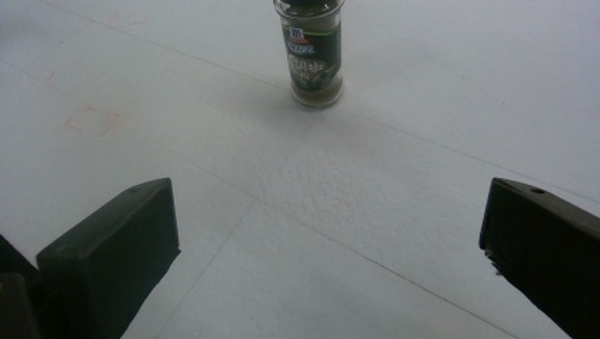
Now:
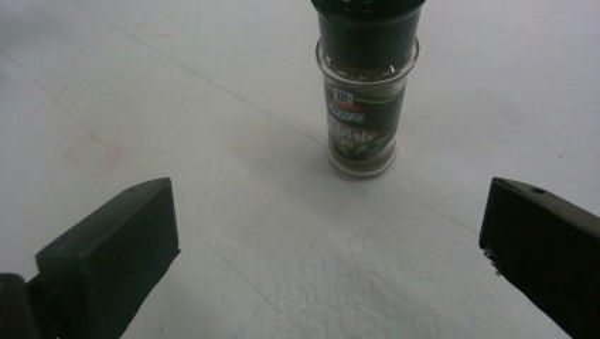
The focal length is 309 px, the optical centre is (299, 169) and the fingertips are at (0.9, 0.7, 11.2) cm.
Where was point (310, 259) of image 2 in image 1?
[288, 167]
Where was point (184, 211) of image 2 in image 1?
[180, 149]
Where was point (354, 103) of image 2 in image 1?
[305, 36]
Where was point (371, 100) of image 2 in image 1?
[317, 33]
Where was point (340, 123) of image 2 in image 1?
[297, 58]
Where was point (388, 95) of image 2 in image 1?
[329, 28]
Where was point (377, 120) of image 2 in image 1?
[324, 51]
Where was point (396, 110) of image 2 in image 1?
[338, 43]
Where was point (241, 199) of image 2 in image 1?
[226, 136]
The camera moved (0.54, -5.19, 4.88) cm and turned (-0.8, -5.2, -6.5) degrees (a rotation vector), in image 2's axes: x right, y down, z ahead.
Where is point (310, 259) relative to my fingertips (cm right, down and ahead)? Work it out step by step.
In image 1: (288, 167)
Lens distortion: small
Without the rotation = (288, 167) rotated by (0.8, 5.2, 6.5) degrees = (317, 163)
Shift in y = 163 − 259 = -96 px
Pixels from centre = 163 − 169 = -6 px
Depth = (focal length × move down − pixels from centre × move ahead) / shift = (309 × (-5.19) − (-6) × 4.88) / (-96) = (-1603.71 − (-29.28)) / (-96) = -1574.43 / (-96) = 16.4 cm
Right of the camera = (x − centre x) × depth / focal length = (310 − 299) × 16.4 / 309 = 0.6 cm
Down from the camera = (y − centre y) × depth / focal length = (259 − 169) × 16.4 / 309 = 4.8 cm
From the fingertips = (right, down, depth) − fingertips = (0.6, 4.8, 16.4) − (0.9, 0.7, 11.2) = (-0.3, 4.1, 5.2) cm
If I closed now, would that point be between the fingertips? no
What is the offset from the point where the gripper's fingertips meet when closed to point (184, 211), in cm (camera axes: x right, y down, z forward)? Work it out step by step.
In image 1: (180, 149)
Lens distortion: small
Without the rotation = (180, 149) rotated by (0.8, 5.2, 6.5) degrees = (214, 134)
Shift in y = 134 − 211 = -77 px
Pixels from centre = 134 − 169 = -35 px
Depth = (focal length × move down − pixels from centre × move ahead) / shift = (309 × (-5.19) − (-35) × 4.88) / (-77) = (-1603.71 − (-170.8)) / (-77) = -1432.91 / (-77) = 18.6 cm
Right of the camera = (x − centre x) × depth / focal length = (184 − 299) × 18.6 / 309 = -6.9 cm
Down from the camera = (y − centre y) × depth / focal length = (211 − 169) × 18.6 / 309 = 2.5 cm
From the fingertips = (right, down, depth) − fingertips = (-6.9, 2.5, 18.6) − (0.9, 0.7, 11.2) = (-7.8, 1.8, 7.4) cm
If I closed now, would that point be between the fingertips? no
